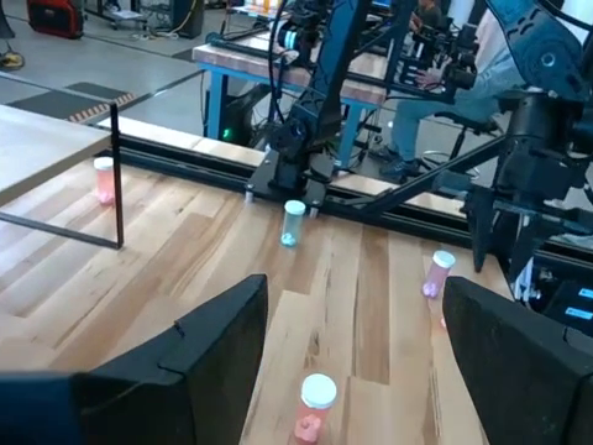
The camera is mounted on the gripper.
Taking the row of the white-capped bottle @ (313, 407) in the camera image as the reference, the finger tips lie above it.
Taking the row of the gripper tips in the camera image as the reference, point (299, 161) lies above it.
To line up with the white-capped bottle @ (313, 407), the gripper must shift left.
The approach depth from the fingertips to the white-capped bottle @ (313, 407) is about 13.8 cm.
